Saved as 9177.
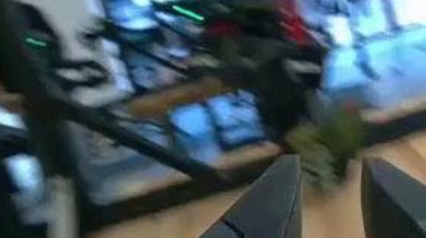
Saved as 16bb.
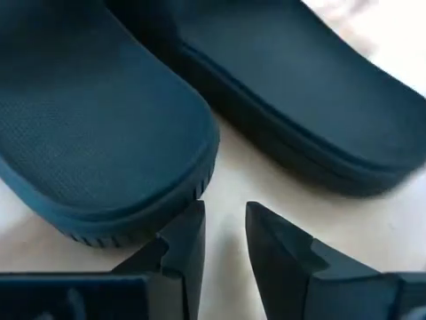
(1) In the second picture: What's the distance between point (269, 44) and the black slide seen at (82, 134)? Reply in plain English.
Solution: Point (269, 44) and the black slide seen at (82, 134) are 10.9 centimeters apart.
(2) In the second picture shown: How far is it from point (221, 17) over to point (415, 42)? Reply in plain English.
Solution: Taking depth into account, point (221, 17) and point (415, 42) are 23.4 centimeters apart.
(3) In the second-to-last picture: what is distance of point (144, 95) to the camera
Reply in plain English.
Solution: From the lens, point (144, 95) is about 193.9 centimeters away.
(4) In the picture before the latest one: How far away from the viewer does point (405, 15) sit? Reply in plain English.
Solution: In camera coordinates, point (405, 15) has a depth of 377.7 centimeters.
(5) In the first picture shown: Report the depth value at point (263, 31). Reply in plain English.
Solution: The camera sees point (263, 31) at a depth of 64.9 centimeters.
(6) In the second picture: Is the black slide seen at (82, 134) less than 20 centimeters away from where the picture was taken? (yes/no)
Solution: yes
